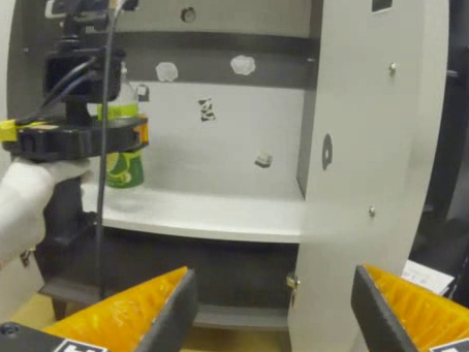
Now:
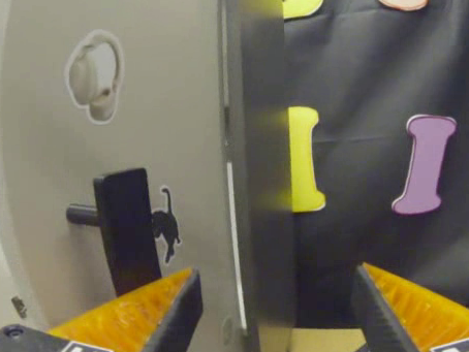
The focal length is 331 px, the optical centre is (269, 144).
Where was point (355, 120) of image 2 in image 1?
hidden
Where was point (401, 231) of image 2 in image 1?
hidden
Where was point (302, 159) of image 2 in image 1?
hidden
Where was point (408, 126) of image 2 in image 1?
hidden
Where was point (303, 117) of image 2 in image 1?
hidden
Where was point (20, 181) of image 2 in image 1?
[412, 36]
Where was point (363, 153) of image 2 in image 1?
hidden
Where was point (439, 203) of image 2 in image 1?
hidden
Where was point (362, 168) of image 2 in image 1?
hidden
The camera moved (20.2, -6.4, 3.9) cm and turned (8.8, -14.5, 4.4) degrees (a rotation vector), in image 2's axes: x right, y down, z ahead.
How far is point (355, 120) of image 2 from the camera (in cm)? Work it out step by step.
Same point in image 1: hidden, so can't triangulate
Depth by eye ≈ 77.6 cm
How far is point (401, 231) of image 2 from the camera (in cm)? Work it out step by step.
Same point in image 1: hidden, so can't triangulate
Depth by eye ≈ 77.4 cm
